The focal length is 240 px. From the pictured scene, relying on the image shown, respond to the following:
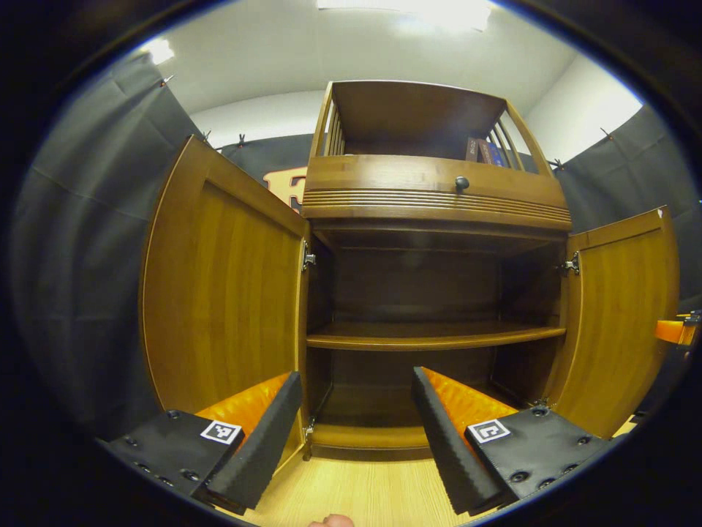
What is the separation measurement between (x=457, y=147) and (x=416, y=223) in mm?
733

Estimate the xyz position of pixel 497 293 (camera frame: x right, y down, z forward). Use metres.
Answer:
(0.504, 0.114, 0.687)

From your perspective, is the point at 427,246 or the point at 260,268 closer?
the point at 260,268

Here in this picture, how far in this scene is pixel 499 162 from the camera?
23.50 inches

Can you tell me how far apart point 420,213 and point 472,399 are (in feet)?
1.12

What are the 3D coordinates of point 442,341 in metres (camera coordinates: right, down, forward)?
(0.162, 0.156, 0.370)

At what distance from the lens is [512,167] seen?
54.9 cm

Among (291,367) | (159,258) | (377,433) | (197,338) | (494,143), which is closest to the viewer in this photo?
(159,258)

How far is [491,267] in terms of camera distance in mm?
697

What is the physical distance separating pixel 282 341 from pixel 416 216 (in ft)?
1.04

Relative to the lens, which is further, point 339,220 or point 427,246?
point 427,246

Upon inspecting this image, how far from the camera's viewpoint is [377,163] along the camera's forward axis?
0.41 metres

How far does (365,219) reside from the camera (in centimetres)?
39.0

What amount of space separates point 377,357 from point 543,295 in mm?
547

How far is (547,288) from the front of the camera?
41.3 cm

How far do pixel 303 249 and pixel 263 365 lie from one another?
0.22 metres

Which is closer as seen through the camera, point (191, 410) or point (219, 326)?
point (191, 410)

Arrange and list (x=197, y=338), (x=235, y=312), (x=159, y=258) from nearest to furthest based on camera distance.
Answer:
1. (x=159, y=258)
2. (x=197, y=338)
3. (x=235, y=312)

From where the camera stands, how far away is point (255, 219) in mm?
263

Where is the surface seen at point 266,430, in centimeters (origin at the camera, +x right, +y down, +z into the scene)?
(-3.6, 8.0, 7.0)

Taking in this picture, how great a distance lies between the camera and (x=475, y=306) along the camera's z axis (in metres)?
0.70

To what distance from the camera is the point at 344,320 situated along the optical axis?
0.73 m

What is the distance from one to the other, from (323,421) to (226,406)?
0.58 meters
